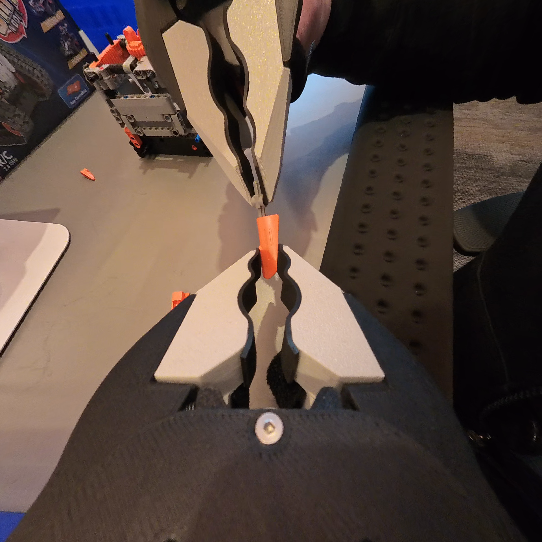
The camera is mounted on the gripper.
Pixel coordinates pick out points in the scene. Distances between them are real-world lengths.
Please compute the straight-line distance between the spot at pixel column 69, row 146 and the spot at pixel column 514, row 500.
57.6 centimetres
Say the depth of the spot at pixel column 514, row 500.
12.7 centimetres
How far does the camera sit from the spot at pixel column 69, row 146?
33.8 centimetres
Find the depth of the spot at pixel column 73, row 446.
5.0 centimetres
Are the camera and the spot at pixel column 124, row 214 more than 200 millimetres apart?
yes
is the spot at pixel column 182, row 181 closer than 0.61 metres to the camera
yes
